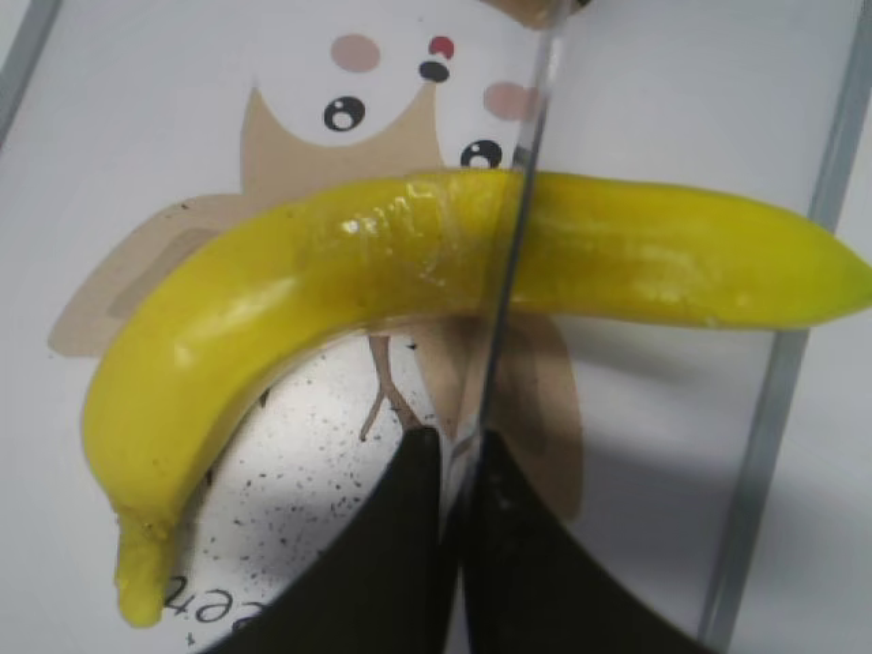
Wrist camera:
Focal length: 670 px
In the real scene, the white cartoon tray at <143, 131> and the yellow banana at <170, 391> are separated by 0.071 meters, point to point.
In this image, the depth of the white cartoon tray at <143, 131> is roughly 0.166 meters.
